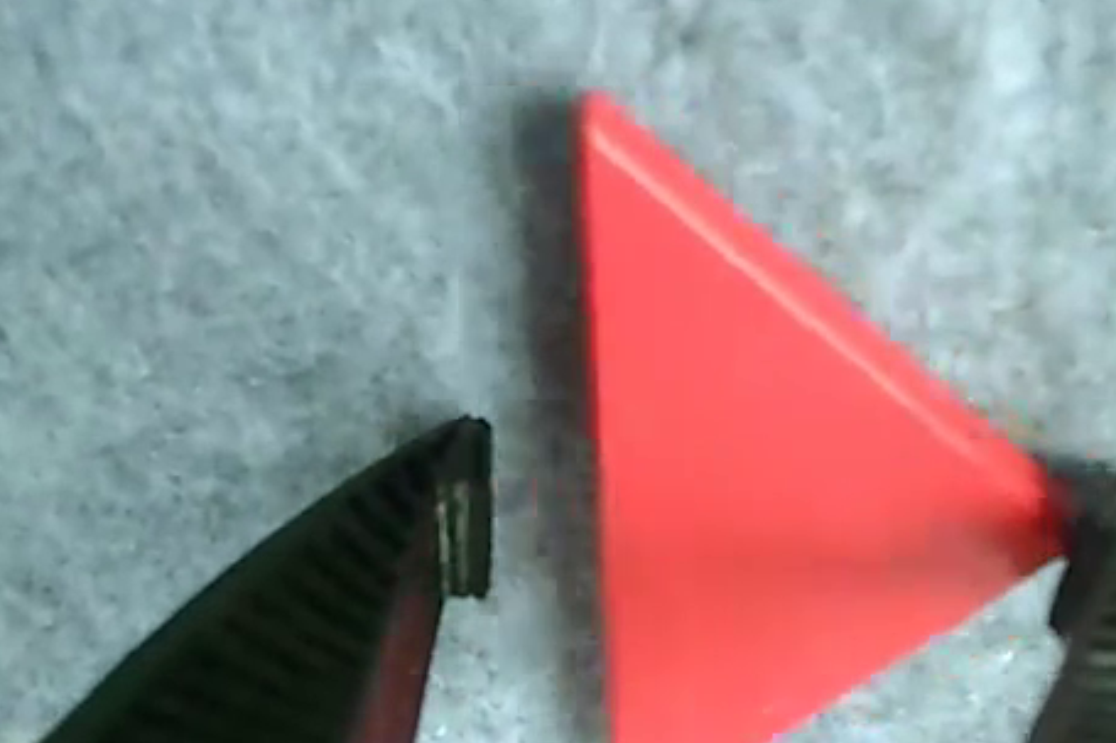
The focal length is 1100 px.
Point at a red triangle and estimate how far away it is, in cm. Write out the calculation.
Pixel: (808, 506)
Opposite edges: (599, 461), (1003, 439)
Apparent size = sqrt((1003 - 599)^2 + (461 - 439)^2) = 405 px
Physical size: about 3.9 cm
Depth = focal length * physical size / apparent size = 1100 * 3.9 / 405 = 10.6 cm
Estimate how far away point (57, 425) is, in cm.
12.4
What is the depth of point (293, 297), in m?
0.113
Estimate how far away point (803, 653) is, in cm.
11.5
